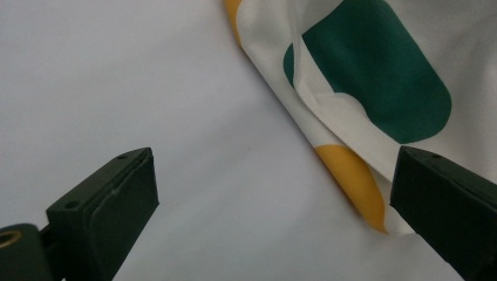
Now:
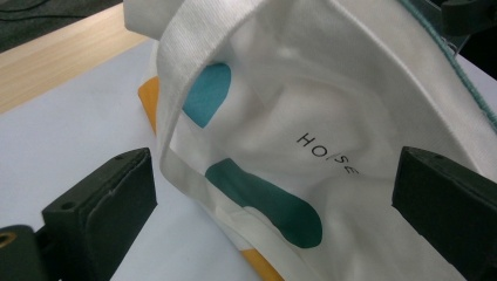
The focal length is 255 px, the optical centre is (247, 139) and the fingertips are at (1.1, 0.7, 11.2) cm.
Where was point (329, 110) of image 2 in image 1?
out of view
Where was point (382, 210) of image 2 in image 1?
out of view
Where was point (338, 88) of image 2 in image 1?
out of view
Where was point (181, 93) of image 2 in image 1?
out of view
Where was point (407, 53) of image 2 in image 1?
out of view
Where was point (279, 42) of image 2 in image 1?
out of view
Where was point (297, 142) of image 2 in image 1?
out of view
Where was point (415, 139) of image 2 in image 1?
out of view
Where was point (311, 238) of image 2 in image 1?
[425, 128]
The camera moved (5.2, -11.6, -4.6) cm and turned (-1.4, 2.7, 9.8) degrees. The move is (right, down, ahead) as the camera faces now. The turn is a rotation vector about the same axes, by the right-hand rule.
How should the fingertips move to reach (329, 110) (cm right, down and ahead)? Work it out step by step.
Match in image 1: out of view, so can't triangulate
Estimated depth ≈ 13.4 cm
Right of the camera = (x - centre x) · depth / focal length = (329 - 247) · 13.4 / 255 = 4.3 cm
Down from the camera = (y - centre y) · depth / focal length = (110 - 139) · 13.4 / 255 = -1.5 cm
Offset = (right, down, depth) - fingertips = (4.3, -1.5, 13.4) - (1.1, 0.7, 11.2) = (3.2, -2.2, 2.2) cm
If I closed now, would that point be between the fingertips? no
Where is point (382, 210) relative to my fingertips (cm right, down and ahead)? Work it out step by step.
Match in image 1: out of view, so can't triangulate
Estimated depth ≈ 15.4 cm
Right of the camera = (x - centre x) · depth / focal length = (382 - 247) · 15.4 / 255 = 8.2 cm
Down from the camera = (y - centre y) · depth / focal length = (210 - 139) · 15.4 / 255 = 4.3 cm
Offset = (right, down, depth) - fingertips = (8.2, 4.3, 15.4) - (1.1, 0.7, 11.2) = (7.1, 3.6, 4.2) cm
If I closed now, would that point be between the fingertips? no
